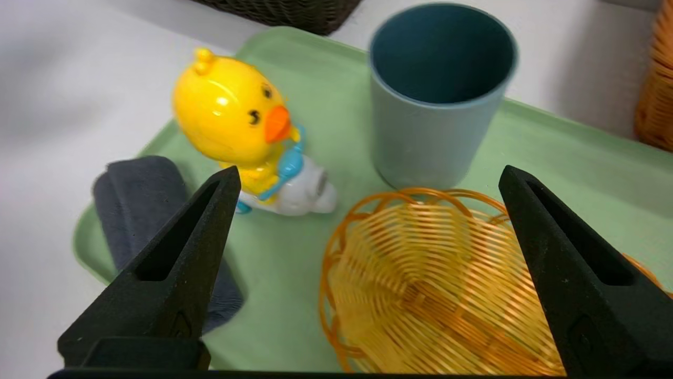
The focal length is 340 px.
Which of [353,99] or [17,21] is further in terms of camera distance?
[17,21]

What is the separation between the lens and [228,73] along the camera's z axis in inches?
6.30

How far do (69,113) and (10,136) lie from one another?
5.7cm

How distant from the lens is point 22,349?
0.23 metres

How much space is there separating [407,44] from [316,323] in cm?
17.6

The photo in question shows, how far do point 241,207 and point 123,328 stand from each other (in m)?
0.18

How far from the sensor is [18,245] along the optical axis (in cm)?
26.8

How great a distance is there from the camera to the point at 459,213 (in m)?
0.19

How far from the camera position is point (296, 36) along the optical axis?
1.083 ft

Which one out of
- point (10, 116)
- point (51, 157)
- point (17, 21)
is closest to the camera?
point (51, 157)

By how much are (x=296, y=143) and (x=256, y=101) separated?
0.05 m

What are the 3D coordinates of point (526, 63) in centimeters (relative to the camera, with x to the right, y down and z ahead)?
(16.3, -11.2, 29.6)

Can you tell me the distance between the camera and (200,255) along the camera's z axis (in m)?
0.08

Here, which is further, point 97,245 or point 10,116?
point 10,116

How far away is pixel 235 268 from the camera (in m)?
0.24

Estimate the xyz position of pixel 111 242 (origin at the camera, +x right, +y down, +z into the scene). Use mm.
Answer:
(-139, 31, 206)

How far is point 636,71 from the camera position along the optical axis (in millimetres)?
278
